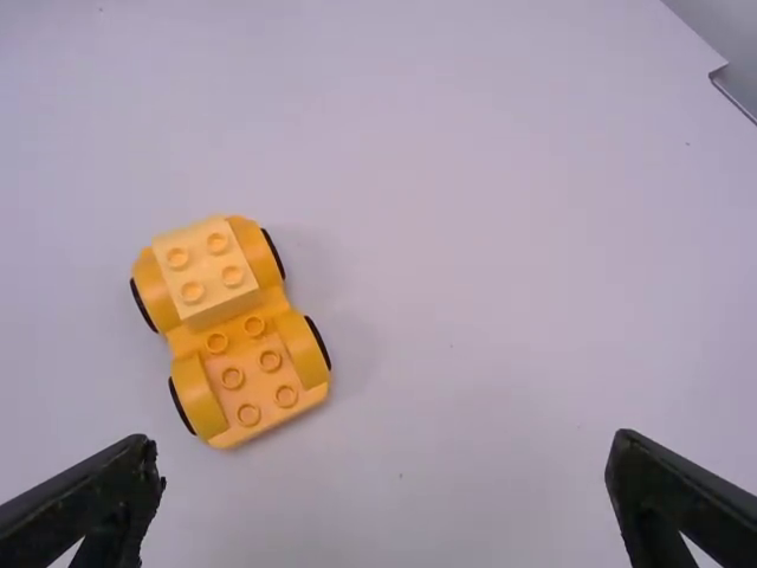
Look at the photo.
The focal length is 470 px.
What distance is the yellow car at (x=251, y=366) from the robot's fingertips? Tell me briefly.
Distance from the fingertips to the yellow car: 10.6 centimetres.
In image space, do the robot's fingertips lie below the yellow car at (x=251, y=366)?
Yes.
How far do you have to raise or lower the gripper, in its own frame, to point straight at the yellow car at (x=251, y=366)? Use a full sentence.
The up/down offset of the yellow car at (x=251, y=366) from the tool axis, in the end effector's frame, is 3.7 centimetres down.
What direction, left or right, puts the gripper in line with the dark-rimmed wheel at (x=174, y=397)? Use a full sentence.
In the photo, the dark-rimmed wheel at (x=174, y=397) is found to the left of the gripper.
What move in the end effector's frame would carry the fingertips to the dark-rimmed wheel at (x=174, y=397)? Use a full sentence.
Using the gripper's own axes, the move from the fingertips to the dark-rimmed wheel at (x=174, y=397) is 7.9 centimetres to the left, 4.0 centimetres down and 6.9 centimetres forward.
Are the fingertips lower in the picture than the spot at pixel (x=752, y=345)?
Yes.
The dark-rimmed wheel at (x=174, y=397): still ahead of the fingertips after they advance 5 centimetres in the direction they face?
Yes.
